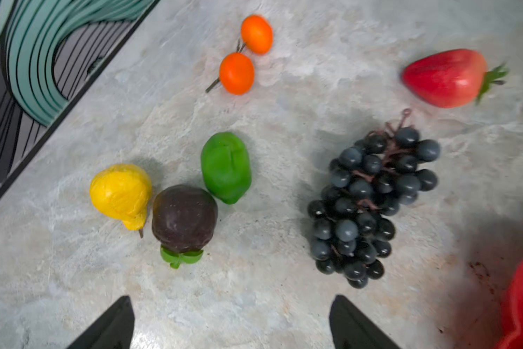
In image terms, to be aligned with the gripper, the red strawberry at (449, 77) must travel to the left.
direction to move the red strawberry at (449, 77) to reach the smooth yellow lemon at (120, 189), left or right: left
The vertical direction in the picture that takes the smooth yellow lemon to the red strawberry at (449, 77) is up.
